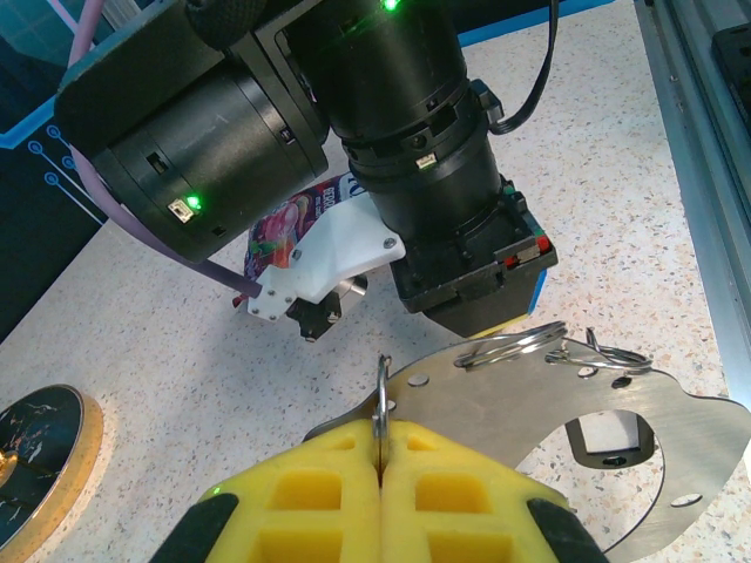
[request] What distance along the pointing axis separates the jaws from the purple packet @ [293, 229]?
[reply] 29.8 centimetres
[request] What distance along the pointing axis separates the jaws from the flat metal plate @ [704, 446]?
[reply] 2.3 centimetres
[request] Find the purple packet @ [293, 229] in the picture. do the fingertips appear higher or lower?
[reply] lower
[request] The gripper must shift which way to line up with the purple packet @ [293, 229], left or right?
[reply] left
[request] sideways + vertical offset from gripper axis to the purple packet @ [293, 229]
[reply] left 7.6 centimetres, down 6.5 centimetres
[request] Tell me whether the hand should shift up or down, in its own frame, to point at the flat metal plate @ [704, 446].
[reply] down
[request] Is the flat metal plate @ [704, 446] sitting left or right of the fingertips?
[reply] right
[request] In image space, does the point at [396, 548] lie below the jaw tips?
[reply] yes
